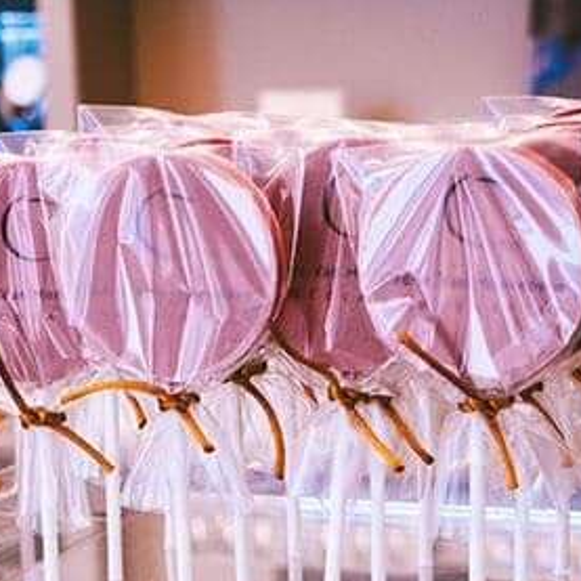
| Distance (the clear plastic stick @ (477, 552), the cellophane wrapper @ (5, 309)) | 171 mm. |
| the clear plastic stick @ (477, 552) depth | 954 mm. |
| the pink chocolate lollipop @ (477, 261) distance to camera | 912 mm. |
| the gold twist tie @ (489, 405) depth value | 946 mm. |
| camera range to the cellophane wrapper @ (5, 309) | 1007 mm. |
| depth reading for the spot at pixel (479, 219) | 911 mm. |
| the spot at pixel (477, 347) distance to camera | 925 mm. |
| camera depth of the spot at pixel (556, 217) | 900 mm. |
